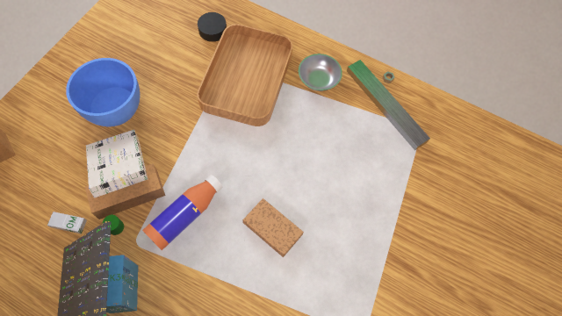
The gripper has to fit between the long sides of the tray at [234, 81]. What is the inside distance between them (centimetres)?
About 13 cm.
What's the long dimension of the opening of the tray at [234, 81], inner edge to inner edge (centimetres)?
About 19 cm.
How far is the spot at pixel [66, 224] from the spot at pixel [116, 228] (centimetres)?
About 9 cm.
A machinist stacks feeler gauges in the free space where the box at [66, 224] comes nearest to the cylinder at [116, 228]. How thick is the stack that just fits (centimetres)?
About 4 cm.
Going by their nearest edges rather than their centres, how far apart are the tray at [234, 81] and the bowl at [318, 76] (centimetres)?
About 2 cm.
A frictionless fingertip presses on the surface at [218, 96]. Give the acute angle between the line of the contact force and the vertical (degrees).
About 0°.
